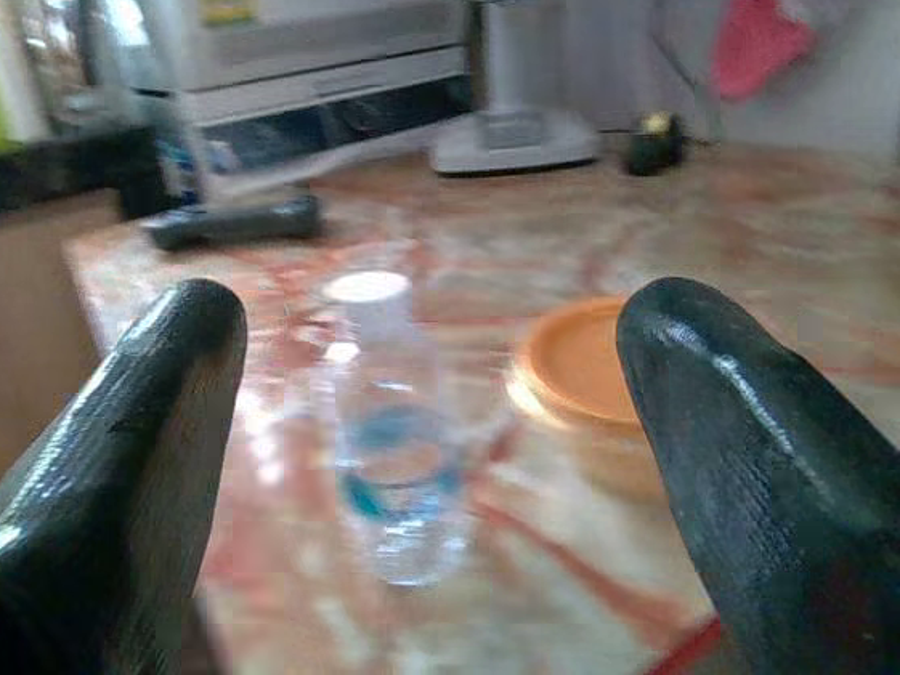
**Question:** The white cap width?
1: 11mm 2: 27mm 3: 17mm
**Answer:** 2: 27mm

